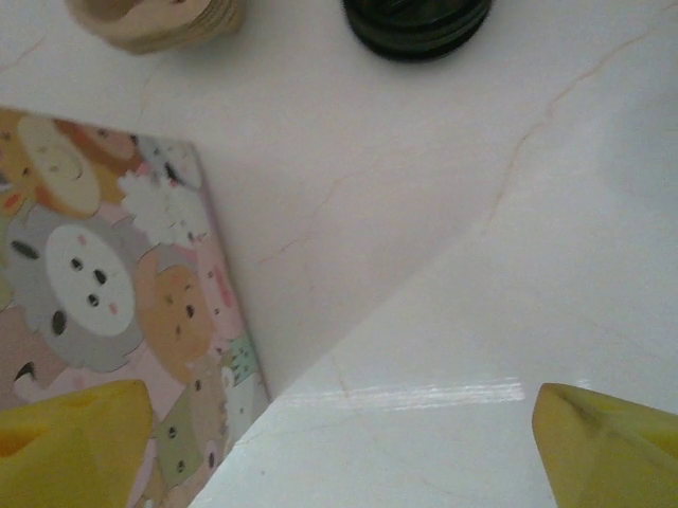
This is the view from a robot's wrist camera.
What depth would a depth sensor at the camera report for the spot at pixel column 109, row 261?
a. 186 millimeters
b. 373 millimeters
Answer:
a
How far is it from the spot at pixel column 46, row 405 over to the spot at pixel column 109, row 261?
a. 121 millimeters
b. 232 millimeters
Answer:
a
Can you measure the spot at pixel column 435, row 361 to the spot at pixel column 402, row 328?
a. 98 millimeters
b. 32 millimeters
c. 56 millimeters
Answer:
b
distance camera the spot at pixel column 46, row 405
a. 111 millimeters
b. 159 millimeters
c. 228 millimeters
d. 78 millimeters
Answer:
d
Of the two, the spot at pixel column 84, row 129 and the spot at pixel column 402, row 328, which is closest to the camera?
a. the spot at pixel column 402, row 328
b. the spot at pixel column 84, row 129
Answer:
b
Checking: how far is the spot at pixel column 435, row 361 from my camera right now?
a. 131 millimeters
b. 282 millimeters
c. 61 millimeters
Answer:
b
